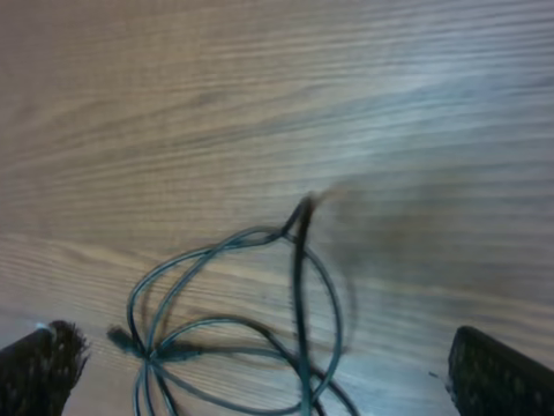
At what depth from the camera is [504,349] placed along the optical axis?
0.255ft

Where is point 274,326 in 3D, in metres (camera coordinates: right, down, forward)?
(-0.002, 0.083, 0.264)

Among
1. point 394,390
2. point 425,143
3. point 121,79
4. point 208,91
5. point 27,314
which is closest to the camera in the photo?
point 425,143

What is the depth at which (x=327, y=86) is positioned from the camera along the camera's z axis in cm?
23.2

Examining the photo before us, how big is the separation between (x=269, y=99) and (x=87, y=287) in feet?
0.742

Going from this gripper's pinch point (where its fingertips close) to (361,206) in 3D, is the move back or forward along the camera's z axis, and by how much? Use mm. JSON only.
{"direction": "forward", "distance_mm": 138}

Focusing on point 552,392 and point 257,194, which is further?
point 257,194

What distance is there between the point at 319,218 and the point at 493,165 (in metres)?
0.103

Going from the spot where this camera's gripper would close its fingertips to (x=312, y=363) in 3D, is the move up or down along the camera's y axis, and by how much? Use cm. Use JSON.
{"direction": "down", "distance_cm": 7.2}

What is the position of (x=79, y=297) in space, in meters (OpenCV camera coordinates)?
(-0.175, 0.079, 0.327)

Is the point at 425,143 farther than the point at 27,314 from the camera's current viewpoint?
No

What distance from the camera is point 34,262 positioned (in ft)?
1.123

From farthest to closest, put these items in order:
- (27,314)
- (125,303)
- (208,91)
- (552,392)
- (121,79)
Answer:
1. (27,314)
2. (125,303)
3. (121,79)
4. (208,91)
5. (552,392)

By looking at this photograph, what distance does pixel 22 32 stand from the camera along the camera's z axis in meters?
0.315

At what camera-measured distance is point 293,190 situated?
9.73 inches

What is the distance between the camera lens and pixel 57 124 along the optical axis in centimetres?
31.3

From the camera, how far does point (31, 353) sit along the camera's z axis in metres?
0.077

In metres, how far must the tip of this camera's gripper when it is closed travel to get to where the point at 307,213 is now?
0.156

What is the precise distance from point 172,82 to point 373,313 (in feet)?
0.693

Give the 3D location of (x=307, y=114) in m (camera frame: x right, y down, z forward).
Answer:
(0.019, -0.059, 0.238)

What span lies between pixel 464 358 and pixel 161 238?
242mm

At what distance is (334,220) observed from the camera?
0.240 metres

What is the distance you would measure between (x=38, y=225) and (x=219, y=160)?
0.197 m

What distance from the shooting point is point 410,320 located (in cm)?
23.1

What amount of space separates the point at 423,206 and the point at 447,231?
2.0cm

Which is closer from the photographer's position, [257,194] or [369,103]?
[369,103]

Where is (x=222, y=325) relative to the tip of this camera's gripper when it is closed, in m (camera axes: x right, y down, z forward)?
(-0.039, 0.053, 0.184)
